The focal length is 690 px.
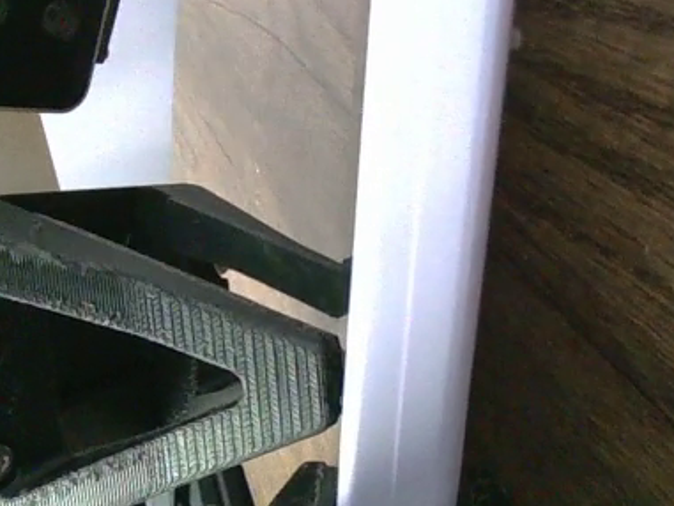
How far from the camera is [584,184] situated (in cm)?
9.7

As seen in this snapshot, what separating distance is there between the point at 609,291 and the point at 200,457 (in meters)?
0.073

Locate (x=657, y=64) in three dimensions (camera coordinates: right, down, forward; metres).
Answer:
(0.040, -0.024, 0.084)

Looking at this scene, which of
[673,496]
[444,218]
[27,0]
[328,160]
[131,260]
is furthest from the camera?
[328,160]

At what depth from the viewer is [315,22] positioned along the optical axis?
204 mm

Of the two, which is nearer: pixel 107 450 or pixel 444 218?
pixel 444 218

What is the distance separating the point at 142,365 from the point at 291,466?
9.8 cm

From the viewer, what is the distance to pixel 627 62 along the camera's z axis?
0.089 m

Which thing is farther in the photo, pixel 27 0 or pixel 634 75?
pixel 27 0

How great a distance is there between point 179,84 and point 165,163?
13.2 cm

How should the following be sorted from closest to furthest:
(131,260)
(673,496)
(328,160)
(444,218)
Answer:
(444,218), (673,496), (131,260), (328,160)

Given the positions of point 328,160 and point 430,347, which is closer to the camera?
point 430,347

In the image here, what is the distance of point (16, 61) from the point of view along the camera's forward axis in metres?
0.149

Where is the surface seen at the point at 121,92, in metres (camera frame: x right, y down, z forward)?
(-0.162, -0.121, 0.531)

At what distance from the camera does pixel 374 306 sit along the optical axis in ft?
0.207

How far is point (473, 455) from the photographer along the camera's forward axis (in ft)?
0.419

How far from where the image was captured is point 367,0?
0.172 meters

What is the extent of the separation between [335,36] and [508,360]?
0.110m

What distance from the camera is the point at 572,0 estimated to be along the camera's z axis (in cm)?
9.8

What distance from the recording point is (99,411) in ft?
0.498

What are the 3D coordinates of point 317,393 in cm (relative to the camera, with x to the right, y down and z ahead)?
(-0.3, 2.3, 11.3)

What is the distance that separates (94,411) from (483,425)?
83 mm

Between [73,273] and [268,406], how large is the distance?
0.040 m
